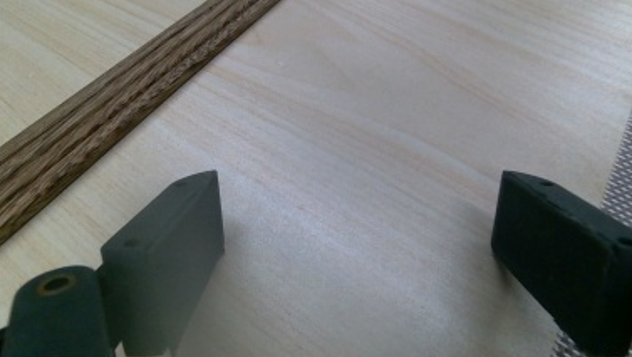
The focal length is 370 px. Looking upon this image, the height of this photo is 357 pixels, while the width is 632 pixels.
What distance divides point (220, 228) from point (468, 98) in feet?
0.307

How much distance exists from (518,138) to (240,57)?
0.103m

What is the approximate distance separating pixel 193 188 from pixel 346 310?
1.95 inches

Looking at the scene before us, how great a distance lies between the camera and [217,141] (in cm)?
12.0

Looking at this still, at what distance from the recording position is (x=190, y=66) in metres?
0.132

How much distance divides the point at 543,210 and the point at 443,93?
0.066 meters

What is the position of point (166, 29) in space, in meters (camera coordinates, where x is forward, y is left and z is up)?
(0.140, 0.058, 0.058)

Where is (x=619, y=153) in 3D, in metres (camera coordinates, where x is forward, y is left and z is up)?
(0.114, -0.098, 0.008)

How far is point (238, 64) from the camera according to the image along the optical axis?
0.446 ft

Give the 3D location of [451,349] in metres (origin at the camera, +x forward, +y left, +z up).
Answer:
(0.090, -0.034, -0.042)

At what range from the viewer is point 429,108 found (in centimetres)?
12.4

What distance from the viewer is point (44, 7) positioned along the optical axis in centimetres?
15.4

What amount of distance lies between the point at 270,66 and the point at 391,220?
73mm

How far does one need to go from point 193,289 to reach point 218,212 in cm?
2.0

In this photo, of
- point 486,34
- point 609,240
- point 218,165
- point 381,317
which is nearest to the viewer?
point 609,240

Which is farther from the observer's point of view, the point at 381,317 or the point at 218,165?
the point at 218,165

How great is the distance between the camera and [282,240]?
10.5cm

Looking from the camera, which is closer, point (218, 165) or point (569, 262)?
point (569, 262)

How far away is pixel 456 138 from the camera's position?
0.388 ft

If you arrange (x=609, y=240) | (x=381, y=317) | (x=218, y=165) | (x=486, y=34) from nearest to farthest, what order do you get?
(x=609, y=240)
(x=381, y=317)
(x=218, y=165)
(x=486, y=34)

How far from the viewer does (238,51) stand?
13.9cm

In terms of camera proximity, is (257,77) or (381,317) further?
(257,77)

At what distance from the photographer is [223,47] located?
0.139 metres
